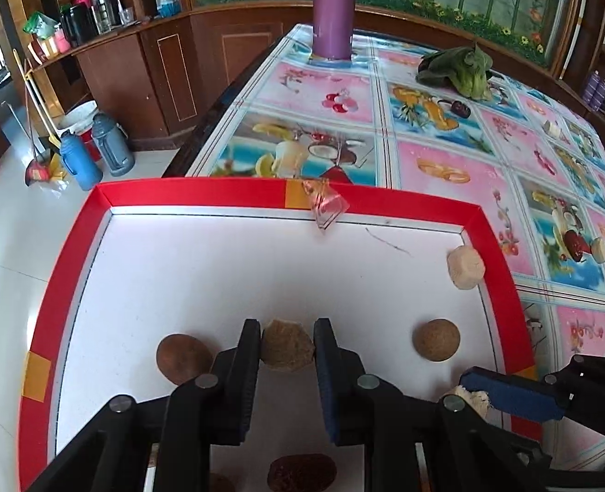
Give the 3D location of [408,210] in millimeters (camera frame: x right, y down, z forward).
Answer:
(69, -24, 175)

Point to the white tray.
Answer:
[205, 276]

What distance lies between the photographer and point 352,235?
176 mm

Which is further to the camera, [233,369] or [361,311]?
[361,311]

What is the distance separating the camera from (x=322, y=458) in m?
0.09

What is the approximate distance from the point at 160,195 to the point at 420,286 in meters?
0.17

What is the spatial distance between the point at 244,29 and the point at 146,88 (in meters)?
0.54

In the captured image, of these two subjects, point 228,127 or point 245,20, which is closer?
point 228,127

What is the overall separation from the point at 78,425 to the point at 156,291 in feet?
0.30

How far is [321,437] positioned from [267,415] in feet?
0.09

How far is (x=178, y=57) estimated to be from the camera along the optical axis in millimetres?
1027

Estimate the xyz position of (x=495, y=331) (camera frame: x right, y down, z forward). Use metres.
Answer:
(0.121, 0.051, 0.142)

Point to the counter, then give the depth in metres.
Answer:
(451, 145), 0.255 metres

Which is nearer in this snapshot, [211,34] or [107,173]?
[211,34]

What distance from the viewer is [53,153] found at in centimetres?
134.3

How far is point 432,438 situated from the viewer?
6.1 centimetres

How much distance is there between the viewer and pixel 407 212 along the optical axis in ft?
0.58

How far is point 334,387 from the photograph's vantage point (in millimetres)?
77

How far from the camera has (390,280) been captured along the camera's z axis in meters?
0.16
